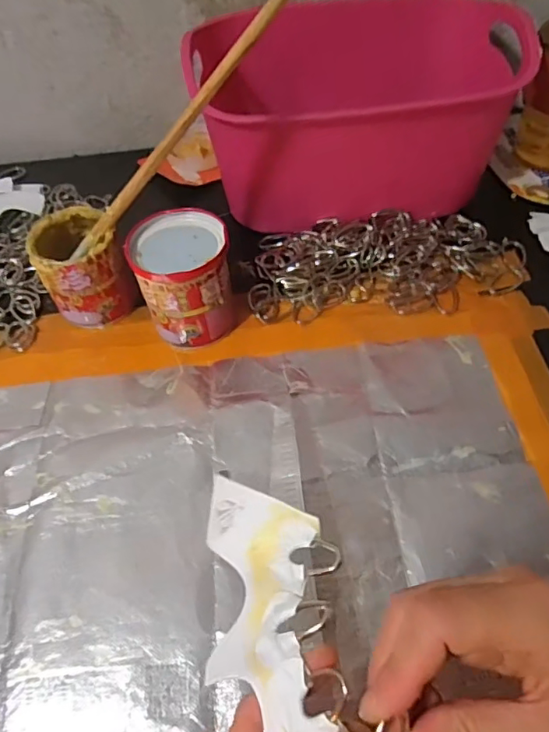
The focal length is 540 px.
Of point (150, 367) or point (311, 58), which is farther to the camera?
point (311, 58)

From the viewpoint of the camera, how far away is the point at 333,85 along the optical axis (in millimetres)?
531

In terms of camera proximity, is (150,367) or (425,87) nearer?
(150,367)

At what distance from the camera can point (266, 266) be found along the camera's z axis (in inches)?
17.42

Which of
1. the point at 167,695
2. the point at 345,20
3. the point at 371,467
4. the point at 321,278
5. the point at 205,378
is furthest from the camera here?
the point at 345,20

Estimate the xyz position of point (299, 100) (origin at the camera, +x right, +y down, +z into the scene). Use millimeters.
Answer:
(24, -262, 540)

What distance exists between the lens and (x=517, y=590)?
0.195 metres

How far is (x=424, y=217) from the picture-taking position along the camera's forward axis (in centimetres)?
48.2

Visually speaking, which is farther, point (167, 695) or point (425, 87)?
point (425, 87)

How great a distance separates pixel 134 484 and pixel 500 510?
0.738 feet

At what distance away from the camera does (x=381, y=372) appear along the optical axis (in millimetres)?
388

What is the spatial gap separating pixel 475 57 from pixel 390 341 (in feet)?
0.928

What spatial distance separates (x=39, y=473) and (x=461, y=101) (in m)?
0.404

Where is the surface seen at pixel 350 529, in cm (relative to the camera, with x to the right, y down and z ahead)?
(4.6, 9.8, 32.3)

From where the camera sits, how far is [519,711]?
0.196 metres

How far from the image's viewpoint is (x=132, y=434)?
36.3cm

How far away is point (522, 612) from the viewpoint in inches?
7.52

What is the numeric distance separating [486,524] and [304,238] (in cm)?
26.5

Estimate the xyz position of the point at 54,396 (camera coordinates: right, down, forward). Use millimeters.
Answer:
(-158, 22, 389)

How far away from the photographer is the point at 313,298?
0.430m

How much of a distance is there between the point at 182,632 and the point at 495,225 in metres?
0.406

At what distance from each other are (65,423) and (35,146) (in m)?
0.369

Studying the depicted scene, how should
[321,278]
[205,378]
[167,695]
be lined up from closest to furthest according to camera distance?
[167,695] → [205,378] → [321,278]
